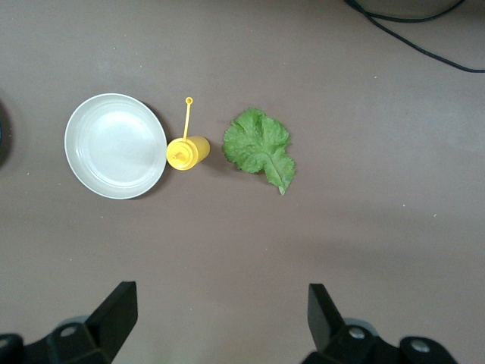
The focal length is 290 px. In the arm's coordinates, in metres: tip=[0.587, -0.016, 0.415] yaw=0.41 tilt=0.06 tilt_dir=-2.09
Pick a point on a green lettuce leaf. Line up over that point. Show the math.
Green lettuce leaf: pixel (256, 139)
Spot straight below the gripper: (247, 180)
Offset right in the image ≈ 0.017 m
Offset up in the image ≈ 0.080 m
Image right, in the arm's axes = (cos(yaw), sin(yaw)) = (cos(0.41), sin(0.41)) = (0.917, 0.399)
Image up, in the arm's axes = (-sin(yaw), cos(yaw)) = (-0.399, 0.917)
Move = offset right × image right + offset up × image up = 0.017 × (0.917, 0.399) + 0.080 × (-0.399, 0.917) = (-0.016, 0.080) m
Target = tip + move = (0.587, -0.016) + (-0.016, 0.080) = (0.571, 0.064) m
Length of the move = √((-0.016)² + 0.080²) = 0.082 m
Lined up before moving (within 0.02 m)? 0.082 ≥ 0.02, so no
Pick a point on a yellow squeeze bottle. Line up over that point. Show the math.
Yellow squeeze bottle: pixel (186, 152)
Spot straight below the gripper: (247, 180)
Offset right in the image ≈ -0.083 m
Offset up in the image ≈ 0.065 m
Image right, in the arm's axes = (cos(yaw), sin(yaw)) = (cos(0.41), sin(0.41)) = (0.917, 0.399)
Image up, in the arm's axes = (-sin(yaw), cos(yaw)) = (-0.399, 0.917)
Move = offset right × image right + offset up × image up = -0.083 × (0.917, 0.399) + 0.065 × (-0.399, 0.917) = (-0.102, 0.026) m
Target = tip + move = (0.587, -0.016) + (-0.102, 0.026) = (0.485, 0.010) m
Length of the move = √((-0.102)² + 0.026²) = 0.105 m
Lined up before moving (within 0.02 m)? 0.105 ≥ 0.02, so no
